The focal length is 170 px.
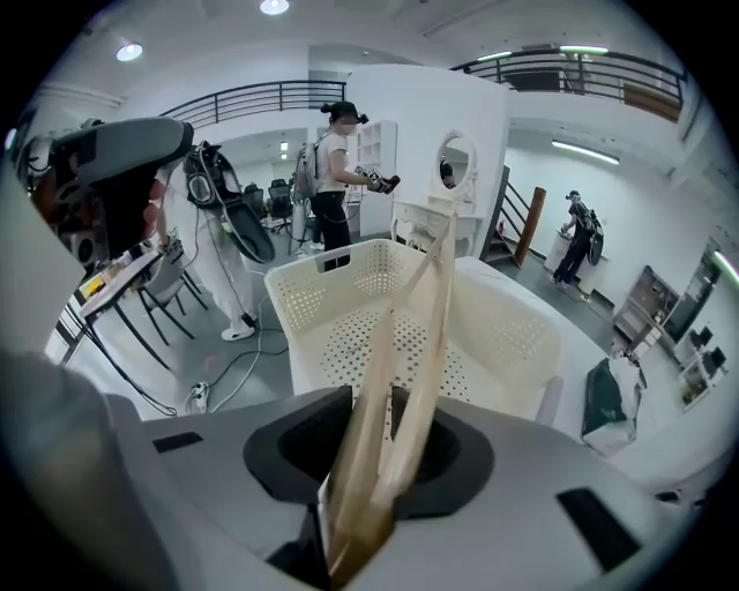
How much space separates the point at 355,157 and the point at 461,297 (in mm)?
3848

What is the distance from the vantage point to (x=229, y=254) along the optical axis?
1015mm

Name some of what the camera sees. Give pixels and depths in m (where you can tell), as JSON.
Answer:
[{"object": "white dresser", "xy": [445, 209], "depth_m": 1.562}, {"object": "white counter", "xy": [579, 345]}, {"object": "wooden hanger", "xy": [419, 335]}, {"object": "green bag", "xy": [606, 399]}, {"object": "white perforated basket", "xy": [514, 335], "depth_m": 0.209}, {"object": "person", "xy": [335, 186], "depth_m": 1.116}]

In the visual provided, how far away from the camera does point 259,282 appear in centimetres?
187.9

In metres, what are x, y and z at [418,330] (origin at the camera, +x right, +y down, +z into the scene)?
(0.098, 0.061, 0.336)

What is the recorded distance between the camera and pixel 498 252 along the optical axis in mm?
2449

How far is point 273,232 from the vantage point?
342.0cm

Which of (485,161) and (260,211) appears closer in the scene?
(485,161)

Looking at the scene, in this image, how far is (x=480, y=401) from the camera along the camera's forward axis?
22.3 cm

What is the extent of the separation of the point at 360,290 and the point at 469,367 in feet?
0.861

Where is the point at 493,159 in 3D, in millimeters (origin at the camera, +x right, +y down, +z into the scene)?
(1121, -1265, 1111)

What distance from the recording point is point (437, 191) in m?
1.781

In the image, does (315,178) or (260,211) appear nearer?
(315,178)

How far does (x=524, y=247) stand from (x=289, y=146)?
6.311 metres

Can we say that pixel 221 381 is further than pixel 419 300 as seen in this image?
Yes

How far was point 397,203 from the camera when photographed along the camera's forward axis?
6.341 ft

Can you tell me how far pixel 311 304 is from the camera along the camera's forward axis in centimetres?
32.0

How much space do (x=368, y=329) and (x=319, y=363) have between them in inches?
4.52
